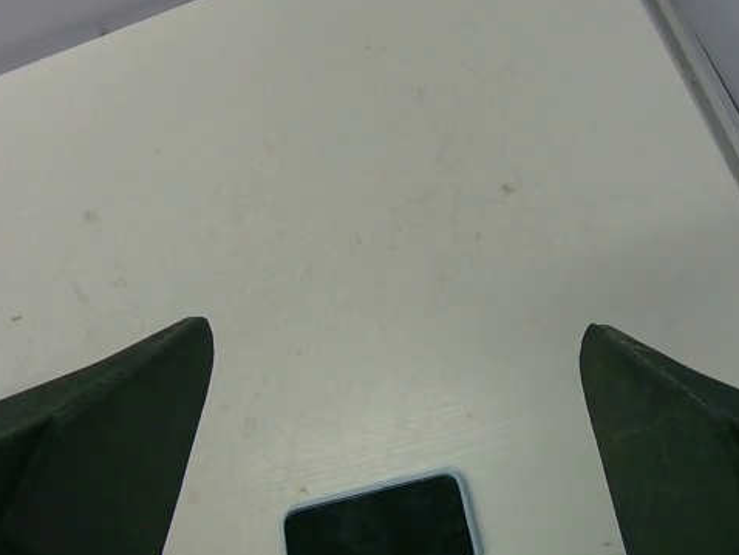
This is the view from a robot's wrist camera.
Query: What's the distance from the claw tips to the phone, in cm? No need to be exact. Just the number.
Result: 37
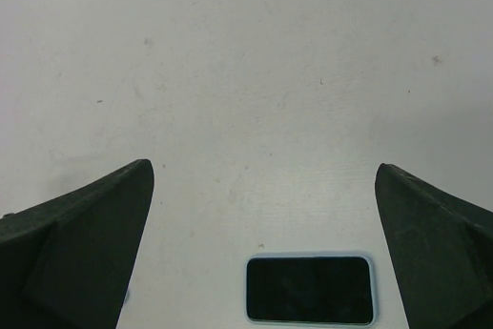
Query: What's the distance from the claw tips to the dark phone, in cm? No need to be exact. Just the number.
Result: 33
